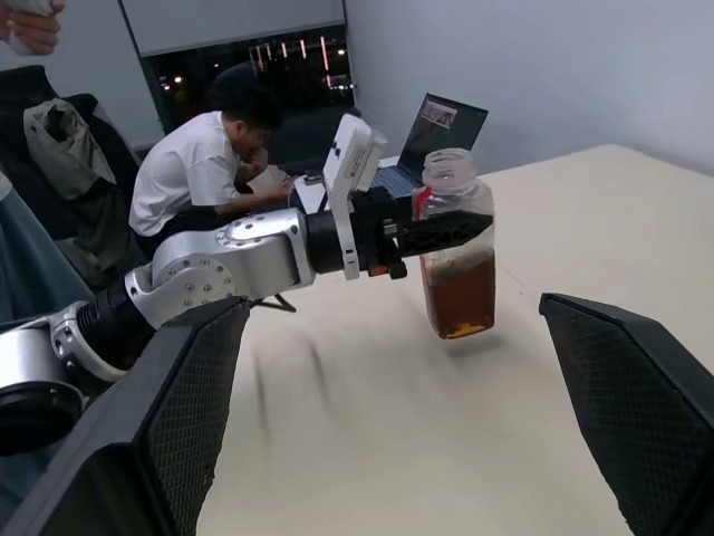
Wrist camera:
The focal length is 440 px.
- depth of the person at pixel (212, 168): 108.4 cm.
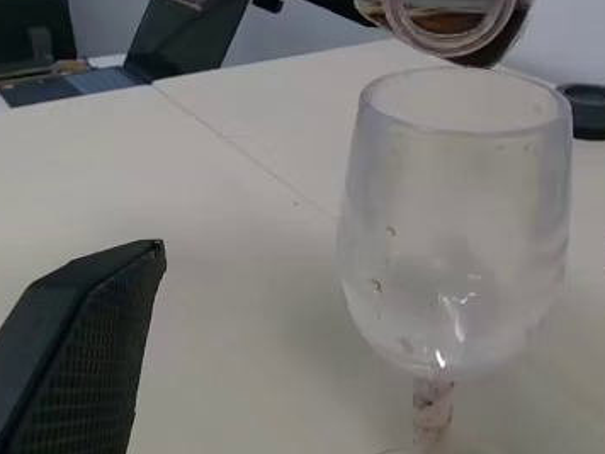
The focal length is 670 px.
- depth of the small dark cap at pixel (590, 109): 60.1 cm.
